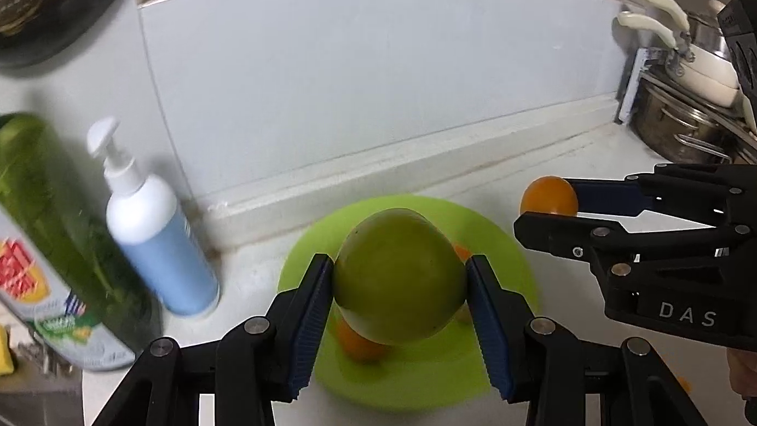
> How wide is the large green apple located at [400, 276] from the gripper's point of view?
~4.4 cm.
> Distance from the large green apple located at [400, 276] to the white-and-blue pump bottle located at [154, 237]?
~18.6 cm.
